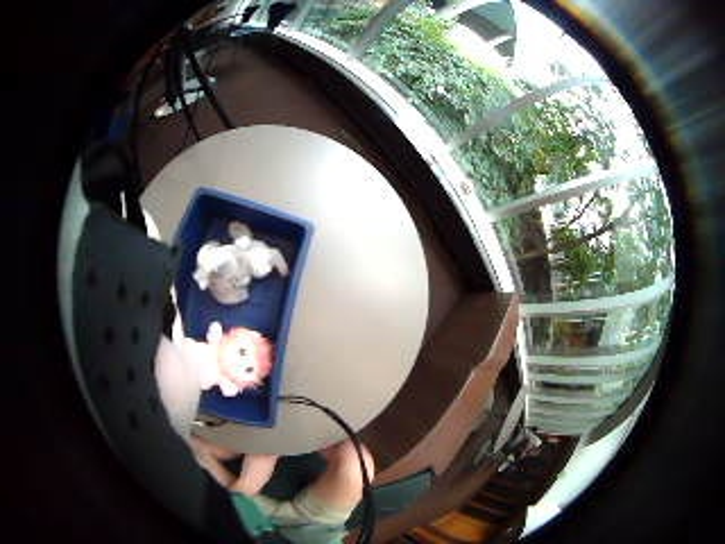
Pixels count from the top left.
1. Could you estimate how far the point at (370, 241) is from the camera? Measure in inches. Just the number.
18.7
2. Guess how far the point at (433, 334) is from the lens. Measure in inches. Just the number.
46.3
3. Find the difference in distance from the camera, the point at (406, 177) versus the point at (320, 379). Measure in inches. Just the number.
35.9
